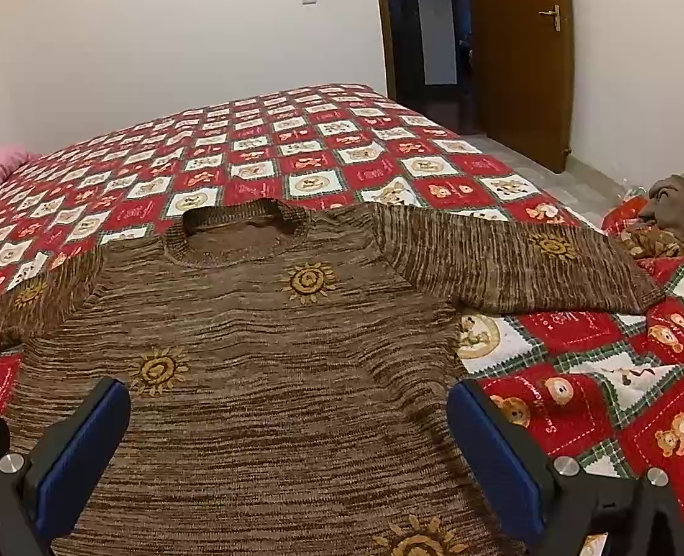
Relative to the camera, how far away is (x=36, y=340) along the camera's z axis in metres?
0.30

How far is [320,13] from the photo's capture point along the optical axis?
1.87m

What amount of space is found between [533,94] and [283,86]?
1568 millimetres

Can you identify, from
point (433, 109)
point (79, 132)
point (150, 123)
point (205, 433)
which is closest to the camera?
point (205, 433)

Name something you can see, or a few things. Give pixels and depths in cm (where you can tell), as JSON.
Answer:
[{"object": "brown knit sweater", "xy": [271, 378], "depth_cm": 27.0}, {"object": "red patchwork quilt", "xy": [625, 391]}]

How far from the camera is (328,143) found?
715 millimetres

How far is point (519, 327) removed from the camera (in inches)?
11.57

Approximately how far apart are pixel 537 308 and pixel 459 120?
3.26 m

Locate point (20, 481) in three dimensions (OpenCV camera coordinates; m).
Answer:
(-0.065, 0.044, 0.051)

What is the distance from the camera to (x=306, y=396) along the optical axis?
257 mm

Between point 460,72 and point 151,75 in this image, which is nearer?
point 151,75

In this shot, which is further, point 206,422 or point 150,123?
point 150,123

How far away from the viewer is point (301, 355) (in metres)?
0.29

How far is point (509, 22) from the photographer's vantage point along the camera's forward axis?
1.90 m

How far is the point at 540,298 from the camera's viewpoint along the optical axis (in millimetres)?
310

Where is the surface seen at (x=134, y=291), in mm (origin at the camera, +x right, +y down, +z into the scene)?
(-221, 15, 370)

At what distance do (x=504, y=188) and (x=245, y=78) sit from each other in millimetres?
1907

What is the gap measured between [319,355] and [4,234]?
72.8cm
